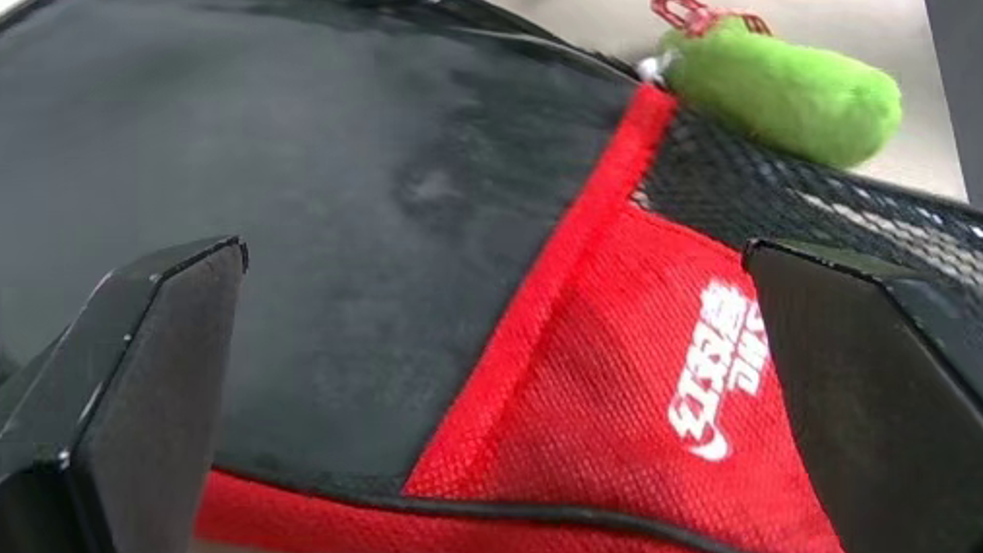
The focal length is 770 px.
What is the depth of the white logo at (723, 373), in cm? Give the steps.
Physical span ≈ 1.5 cm
Edge pixels: (687, 363), (760, 384)
Span in the image = √((760 − 687)² + (384 − 363)²) = 76 px
Depth = focal length × physical span ÷ span in the image = 770 × 1.5 ÷ 76 = 15.2 cm
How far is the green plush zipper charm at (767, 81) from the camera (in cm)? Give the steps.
Physical span ≈ 2.6 cm
Edge pixels: (745, 134), (784, 44)
Span in the image = √((784 − 745)² + (134 − 44)²) = 98 px
Depth = focal length × physical span ÷ span in the image = 770 × 2.6 ÷ 98 = 20.4 cm
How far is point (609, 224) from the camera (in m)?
0.175
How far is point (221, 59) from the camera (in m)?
0.206
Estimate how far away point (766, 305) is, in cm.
9.9
